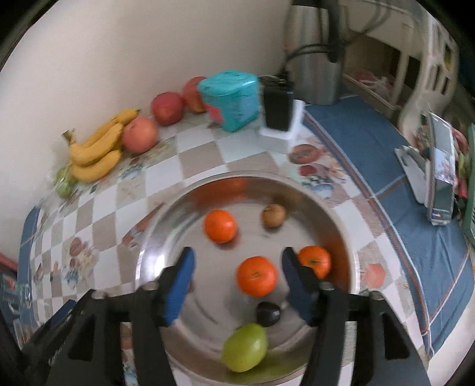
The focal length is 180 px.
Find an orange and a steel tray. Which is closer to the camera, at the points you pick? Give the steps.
Orange: pixel (257, 276), depth ≈ 15.2 cm
Steel tray: pixel (166, 226), depth ≈ 20.7 cm
Comparison: 15.2 < 20.7
Closer to the camera: orange
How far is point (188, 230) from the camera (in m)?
0.218
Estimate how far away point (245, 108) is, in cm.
26.5
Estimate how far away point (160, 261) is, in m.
0.198
